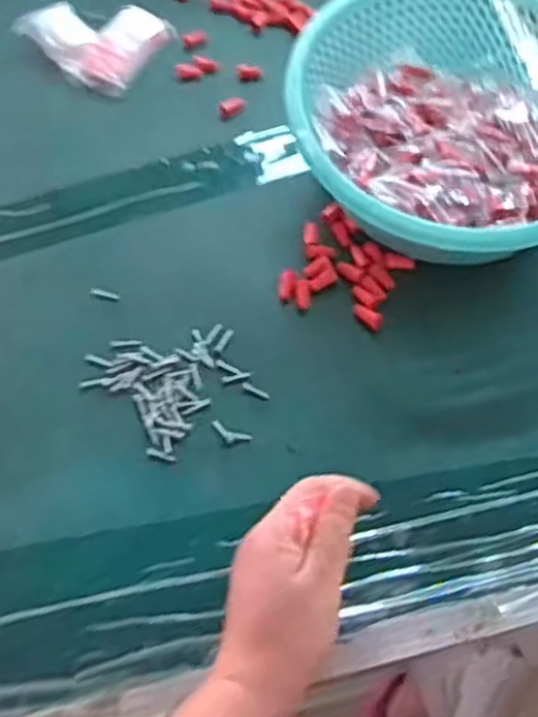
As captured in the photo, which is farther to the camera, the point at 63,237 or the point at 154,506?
the point at 63,237

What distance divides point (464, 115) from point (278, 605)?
1.360 feet

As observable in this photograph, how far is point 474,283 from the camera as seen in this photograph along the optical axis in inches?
25.22

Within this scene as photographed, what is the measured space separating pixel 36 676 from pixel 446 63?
1.891 feet

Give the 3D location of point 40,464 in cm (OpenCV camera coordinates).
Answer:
(-16.4, 7.0, 61.8)

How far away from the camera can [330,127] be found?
0.63 metres

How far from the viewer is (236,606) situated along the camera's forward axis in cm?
46.7

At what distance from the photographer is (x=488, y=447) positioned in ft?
1.92

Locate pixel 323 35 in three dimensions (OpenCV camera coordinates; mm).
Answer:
(46, -272, 626)

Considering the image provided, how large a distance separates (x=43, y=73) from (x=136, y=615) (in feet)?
1.61

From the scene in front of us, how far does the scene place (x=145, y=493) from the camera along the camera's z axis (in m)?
0.59

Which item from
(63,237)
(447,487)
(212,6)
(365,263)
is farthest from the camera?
(212,6)

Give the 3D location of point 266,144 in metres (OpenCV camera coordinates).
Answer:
(-0.002, -0.195, 0.694)

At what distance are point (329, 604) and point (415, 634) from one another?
0.10 metres

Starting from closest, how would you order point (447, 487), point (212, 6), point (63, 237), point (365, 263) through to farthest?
point (447, 487), point (365, 263), point (63, 237), point (212, 6)

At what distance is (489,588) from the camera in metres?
0.54

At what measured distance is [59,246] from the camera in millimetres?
704

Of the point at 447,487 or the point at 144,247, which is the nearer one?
the point at 447,487

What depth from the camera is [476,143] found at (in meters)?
0.62

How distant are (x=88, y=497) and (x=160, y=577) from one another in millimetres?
74

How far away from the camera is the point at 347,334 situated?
0.63 meters

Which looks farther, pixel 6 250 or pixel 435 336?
pixel 6 250

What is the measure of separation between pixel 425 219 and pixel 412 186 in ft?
0.09
